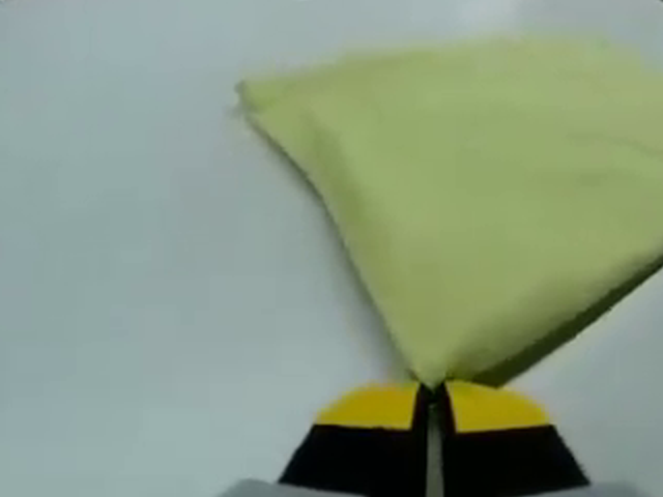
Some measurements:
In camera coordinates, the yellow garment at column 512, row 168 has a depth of 19.9 centimeters.
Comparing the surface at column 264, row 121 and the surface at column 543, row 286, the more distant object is the surface at column 264, row 121.
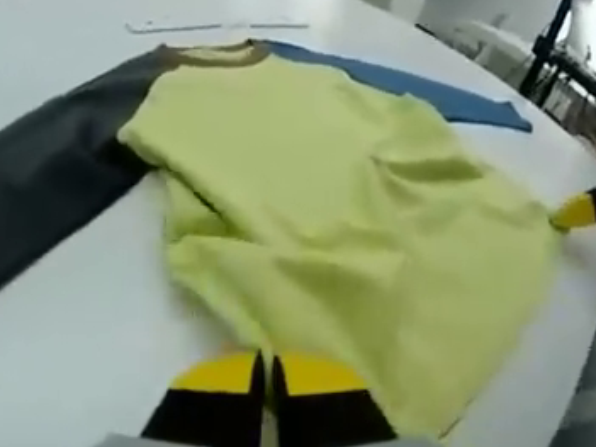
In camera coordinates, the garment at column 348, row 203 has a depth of 23.8 centimeters.
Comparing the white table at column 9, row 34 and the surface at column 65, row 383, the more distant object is the white table at column 9, row 34.
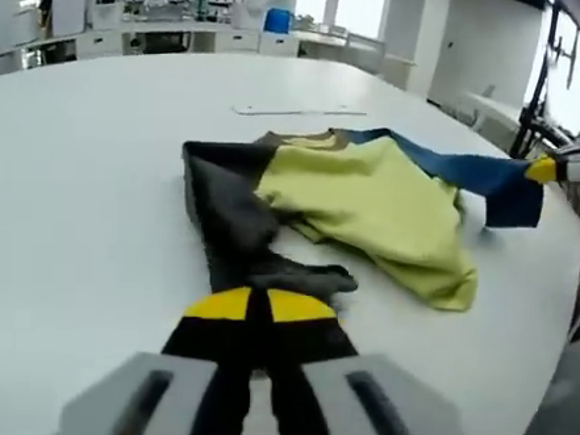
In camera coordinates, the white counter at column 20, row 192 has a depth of 19.6 centimeters.
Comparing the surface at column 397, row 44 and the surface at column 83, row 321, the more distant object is the surface at column 397, row 44.
